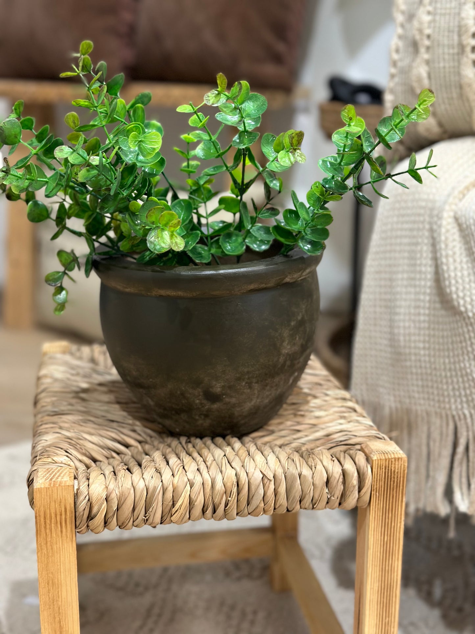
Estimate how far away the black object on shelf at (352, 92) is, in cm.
135.9
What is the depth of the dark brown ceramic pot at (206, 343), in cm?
53.4
